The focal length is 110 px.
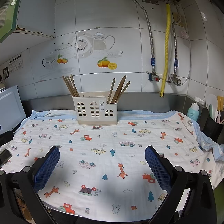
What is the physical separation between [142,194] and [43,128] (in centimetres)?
52.5

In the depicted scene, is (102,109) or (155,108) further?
(155,108)

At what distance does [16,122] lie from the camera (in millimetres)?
462

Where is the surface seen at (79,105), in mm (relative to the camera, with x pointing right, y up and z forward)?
(-140, 30, 450)

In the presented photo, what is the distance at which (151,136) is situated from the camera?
1.340 feet

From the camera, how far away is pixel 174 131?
1.385ft

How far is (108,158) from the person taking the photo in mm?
316

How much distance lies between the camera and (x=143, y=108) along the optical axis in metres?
0.588

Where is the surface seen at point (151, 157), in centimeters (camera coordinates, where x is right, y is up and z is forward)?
(4.1, -4.4, 9.4)

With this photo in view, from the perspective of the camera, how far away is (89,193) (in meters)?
0.208

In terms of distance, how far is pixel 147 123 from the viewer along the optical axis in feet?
1.614

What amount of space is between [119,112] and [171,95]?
12.75 inches

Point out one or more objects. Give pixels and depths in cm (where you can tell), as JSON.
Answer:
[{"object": "black utensil cup", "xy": [214, 127]}, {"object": "printed cloth", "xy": [110, 151], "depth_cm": 34.2}, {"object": "phone", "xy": [0, 162]}, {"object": "cream plastic utensil holder", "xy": [95, 110], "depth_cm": 45.5}, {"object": "blue bottle", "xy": [193, 111]}]

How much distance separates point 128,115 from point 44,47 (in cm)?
63.0

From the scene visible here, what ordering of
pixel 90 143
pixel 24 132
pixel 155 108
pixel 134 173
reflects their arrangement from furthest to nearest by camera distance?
pixel 155 108 > pixel 24 132 > pixel 90 143 > pixel 134 173

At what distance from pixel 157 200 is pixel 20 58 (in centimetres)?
97.5

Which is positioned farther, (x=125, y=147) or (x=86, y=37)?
(x=86, y=37)

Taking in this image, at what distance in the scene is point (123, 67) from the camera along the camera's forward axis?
51.4 cm
